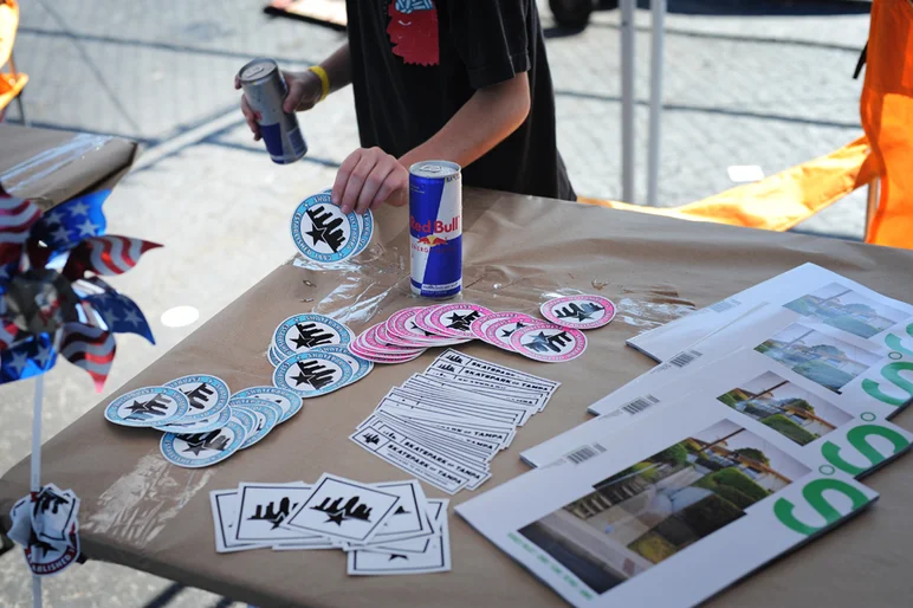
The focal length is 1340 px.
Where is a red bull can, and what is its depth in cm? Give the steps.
Location: (435, 228)
Edge pixels: (434, 161), (436, 297)
Apparent span = sqrt((436 - 434)**2 + (297 - 161)**2) = 136 px
Physical span ~ 13.2 cm
Distance = focal length * physical span / apparent span = 1340 * 13.2 / 136 = 130.1 cm
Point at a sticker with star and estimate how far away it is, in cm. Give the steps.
Location: (344, 510)
Edge pixels: (287, 519), (395, 508)
Apparent span = sqrt((395 - 287)**2 + (519 - 508)**2) = 109 px
Physical span ~ 8.9 cm
Distance = focal length * physical span / apparent span = 1340 * 8.9 / 109 = 109.4 cm
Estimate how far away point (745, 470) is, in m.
1.110
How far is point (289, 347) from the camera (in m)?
1.291
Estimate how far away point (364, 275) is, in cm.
141.4
